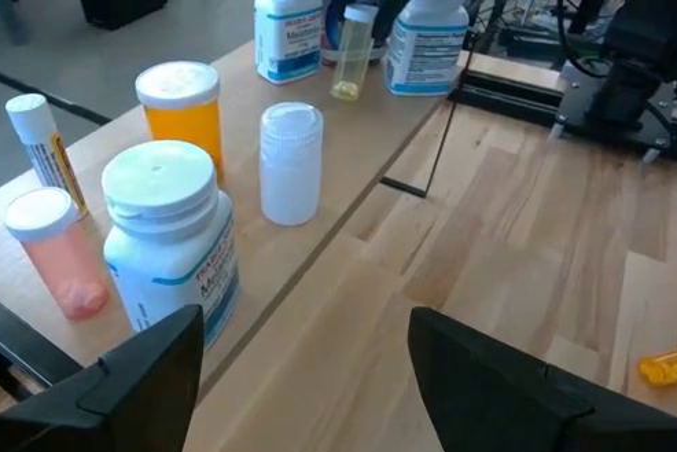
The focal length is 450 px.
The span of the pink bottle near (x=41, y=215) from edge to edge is 2.3cm.
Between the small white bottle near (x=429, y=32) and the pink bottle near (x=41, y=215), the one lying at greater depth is the small white bottle.
